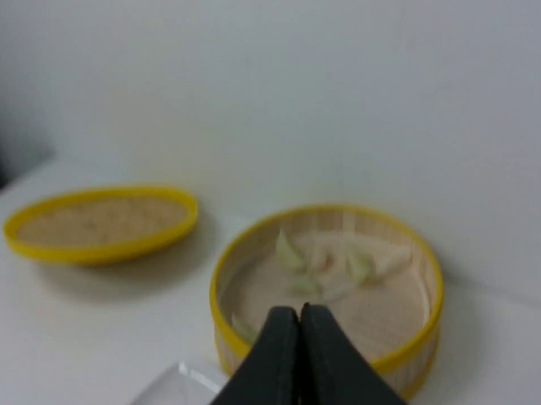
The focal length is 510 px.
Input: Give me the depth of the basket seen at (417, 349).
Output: The basket seen at (417, 349) has a depth from the camera of 46.5 centimetres.
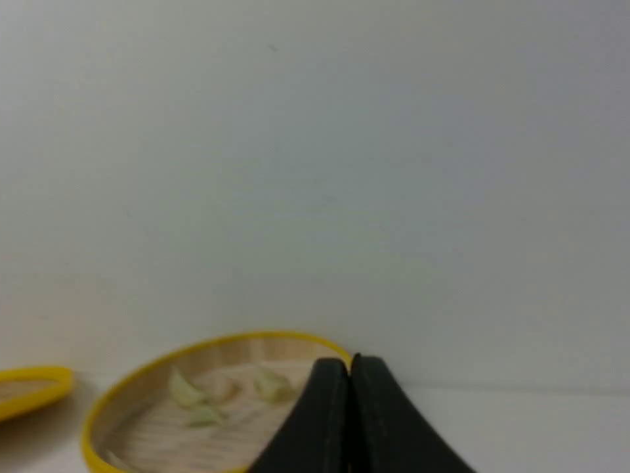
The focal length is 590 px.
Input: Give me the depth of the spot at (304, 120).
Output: The spot at (304, 120) has a depth from the camera of 53.3 centimetres.
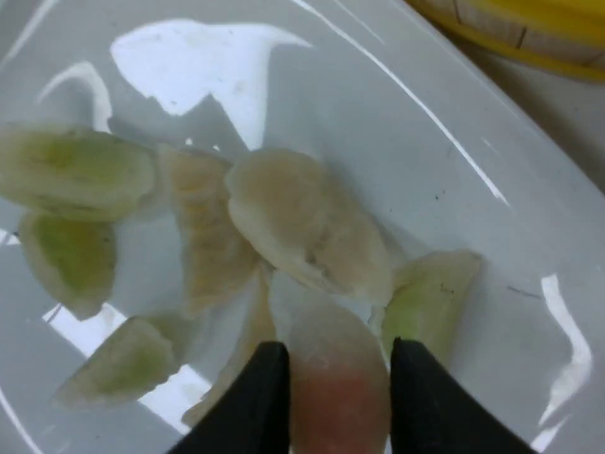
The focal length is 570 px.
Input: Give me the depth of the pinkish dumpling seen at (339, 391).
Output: The pinkish dumpling seen at (339, 391) has a depth from the camera of 11.2 centimetres.
